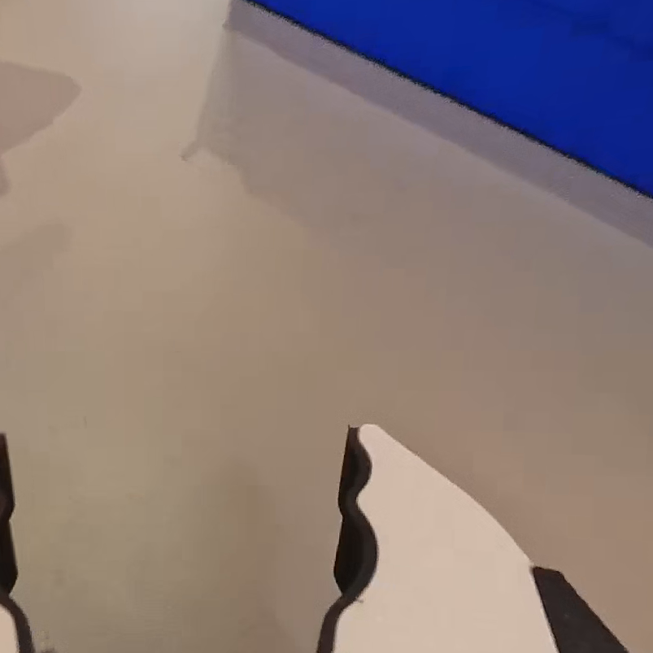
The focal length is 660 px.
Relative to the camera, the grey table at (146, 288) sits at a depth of 258 mm.
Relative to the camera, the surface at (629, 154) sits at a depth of 350 mm.
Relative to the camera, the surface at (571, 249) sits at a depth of 324 mm.
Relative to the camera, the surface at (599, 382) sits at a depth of 277 mm.
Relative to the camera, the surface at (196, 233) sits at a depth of 283 mm.
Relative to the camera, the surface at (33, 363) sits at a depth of 223 mm.
